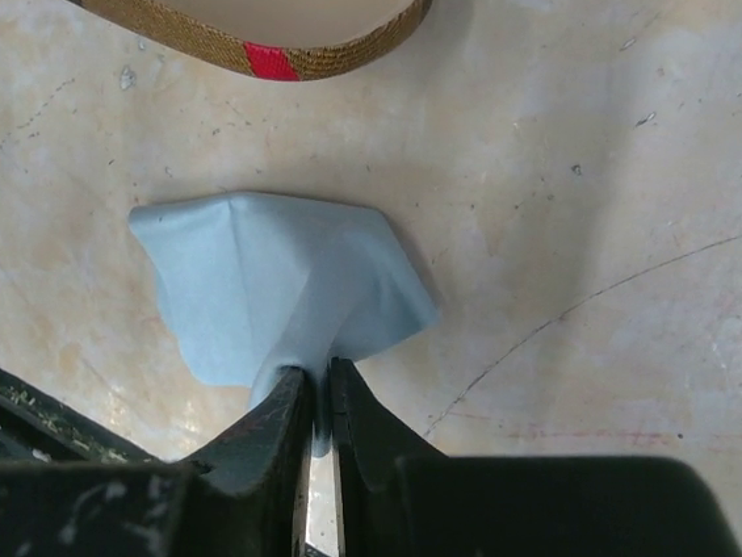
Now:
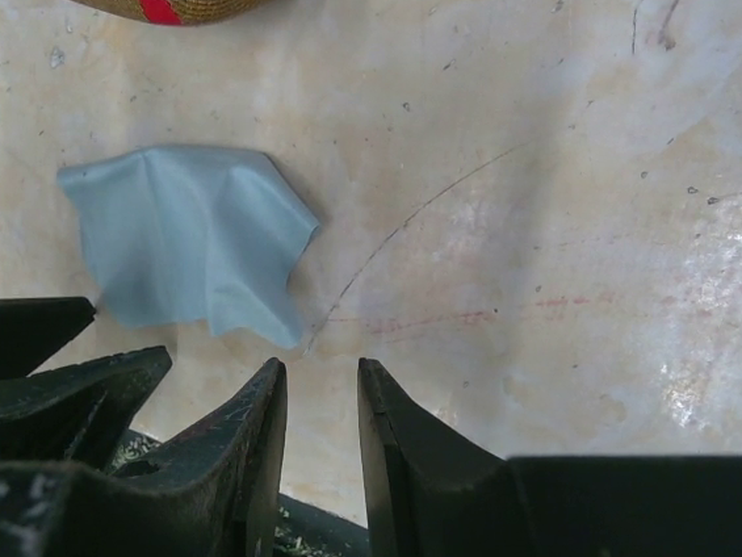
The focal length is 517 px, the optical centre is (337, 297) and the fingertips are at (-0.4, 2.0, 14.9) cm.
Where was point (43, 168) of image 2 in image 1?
[114, 202]
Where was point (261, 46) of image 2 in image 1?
[380, 80]
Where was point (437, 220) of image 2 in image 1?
[609, 316]
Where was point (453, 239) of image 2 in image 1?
[629, 343]
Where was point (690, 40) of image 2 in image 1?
out of view
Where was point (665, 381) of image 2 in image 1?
out of view
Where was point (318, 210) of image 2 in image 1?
[444, 286]
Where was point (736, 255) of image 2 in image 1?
out of view
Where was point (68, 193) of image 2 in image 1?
[143, 236]
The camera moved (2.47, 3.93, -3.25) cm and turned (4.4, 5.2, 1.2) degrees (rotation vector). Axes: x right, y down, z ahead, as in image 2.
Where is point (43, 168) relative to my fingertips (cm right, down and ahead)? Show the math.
Match in image 1: (114, 202)
Lens distortion: small
With the camera's turn undone = (114, 202) rotated by (-4.4, -5.2, -1.2) degrees = (57, 245)
Shift in y = 245 - 168 = 77 px
Pixels from centre = 245 - 297 = -52 px
Depth = (focal length · move down - pixels from centre · move ahead) / shift = (517 · 3.93 - (-52) · (-3.25)) / 77 = (2031.81 - 169) / 77 = 1862.81 / 77 = 24.2 cm
Right of the camera ≈ -13.9 cm
Down from the camera ≈ -6.1 cm
From the fingertips = (right, down, depth) - fingertips = (-13.9, -6.1, 24.2) - (-0.4, 2.0, 14.9) = (-13.5, -8.1, 9.3) cm
Would closing now pinch that exact spot? no
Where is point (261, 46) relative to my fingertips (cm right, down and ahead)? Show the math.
Match in image 1: (380, 80)
Lens distortion: small
With the camera's turn undone = (380, 80) rotated by (-4.4, -5.2, -1.2) degrees = (328, 126)
Shift in y = 126 - 46 = 80 px
Pixels from centre = 126 - 297 = -171 px
Depth = (focal length · move down - pixels from centre · move ahead) / shift = (517 · 3.93 - (-171) · (-3.25)) / 80 = (2031.81 - 555.75) / 80 = 1476.06 / 80 = 18.5 cm
Right of the camera = (x - centre x) · depth / focal length = (261 - 337) · 18.5 / 517 = -2.7 cm
Down from the camera = (y - centre y) · depth / focal length = (46 - 297) · 18.5 / 517 = -9.0 cm
From the fingertips = (right, down, depth) - fingertips = (-2.7, -9.0, 18.5) - (-0.4, 2.0, 14.9) = (-2.3, -11.0, 3.6) cm
Would closing now pinch that exact spot? no
